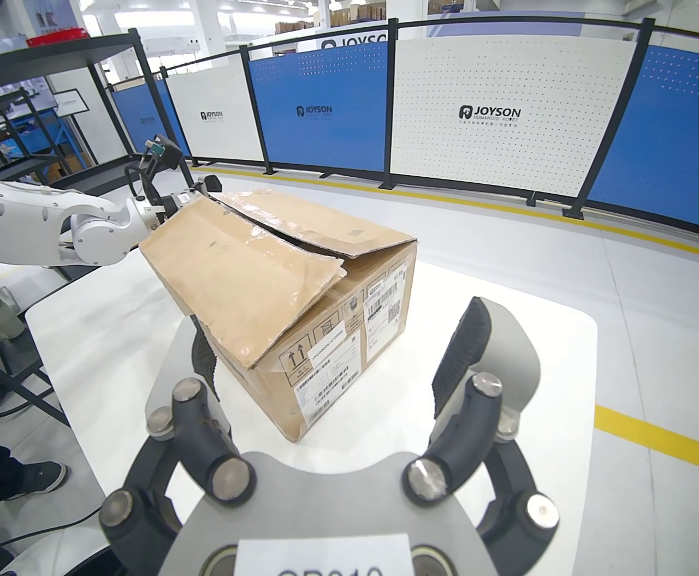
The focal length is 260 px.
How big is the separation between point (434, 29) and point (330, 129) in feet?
3.632

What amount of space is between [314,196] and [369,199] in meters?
0.508

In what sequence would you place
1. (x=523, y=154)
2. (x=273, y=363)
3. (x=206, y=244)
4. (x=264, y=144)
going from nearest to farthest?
1. (x=273, y=363)
2. (x=206, y=244)
3. (x=523, y=154)
4. (x=264, y=144)

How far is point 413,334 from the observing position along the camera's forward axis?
411 millimetres

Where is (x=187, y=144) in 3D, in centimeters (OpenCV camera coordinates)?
(-195.0, -191.0, 335.8)

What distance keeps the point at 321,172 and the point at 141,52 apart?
228.1 centimetres

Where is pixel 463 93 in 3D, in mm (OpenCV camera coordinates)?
(909, -1406, 1768)

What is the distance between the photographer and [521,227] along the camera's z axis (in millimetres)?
1712

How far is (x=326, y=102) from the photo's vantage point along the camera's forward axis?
2.279 meters

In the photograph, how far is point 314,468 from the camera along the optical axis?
0.961 feet

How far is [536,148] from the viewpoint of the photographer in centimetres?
173.1

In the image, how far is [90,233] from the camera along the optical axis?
15.37 inches

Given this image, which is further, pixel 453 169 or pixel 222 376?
pixel 453 169

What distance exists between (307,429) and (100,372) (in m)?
0.350

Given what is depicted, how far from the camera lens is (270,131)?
2.724 metres

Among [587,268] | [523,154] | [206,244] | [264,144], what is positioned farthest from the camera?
[264,144]

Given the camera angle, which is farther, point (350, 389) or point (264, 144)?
point (264, 144)

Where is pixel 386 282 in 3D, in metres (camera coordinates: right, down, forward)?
(0.056, -0.007, 0.306)

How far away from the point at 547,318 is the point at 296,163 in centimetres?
291.0

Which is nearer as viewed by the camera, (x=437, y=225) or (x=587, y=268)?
(x=587, y=268)

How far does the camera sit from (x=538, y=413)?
307 millimetres

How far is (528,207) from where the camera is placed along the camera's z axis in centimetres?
190.2

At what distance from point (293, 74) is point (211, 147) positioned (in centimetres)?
152.7
